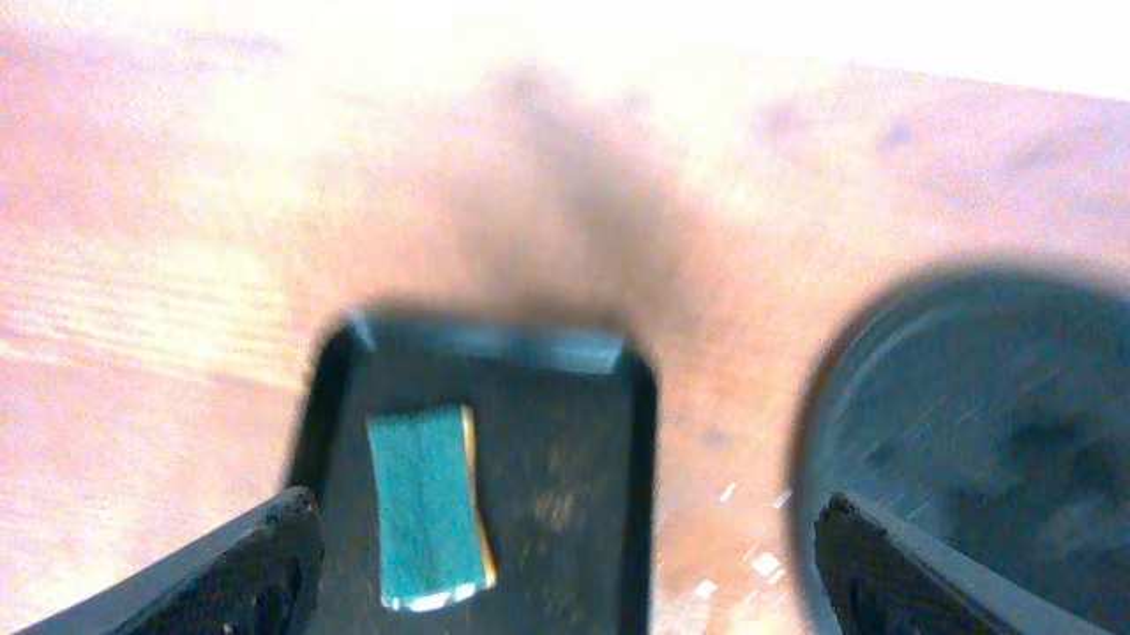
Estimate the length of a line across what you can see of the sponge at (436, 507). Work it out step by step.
Physical size ≈ 5.0 cm
Endpoints: (379, 516), (477, 502)
Apparent size = √((477 − 379)² + (516 − 502)²) = 99 px
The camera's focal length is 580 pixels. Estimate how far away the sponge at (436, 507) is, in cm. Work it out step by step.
Distance from the camera = focal length × physical size / apparent size = 580 × 5.0 / 99 = 29.3 cm
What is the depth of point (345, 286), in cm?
36.8
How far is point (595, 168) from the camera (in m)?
0.415
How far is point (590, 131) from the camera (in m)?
0.428
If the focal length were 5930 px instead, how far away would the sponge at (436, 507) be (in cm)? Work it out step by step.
Distance from the camera = focal length × physical size / apparent size = 5930 × 5.0 / 99 = 299.5 cm
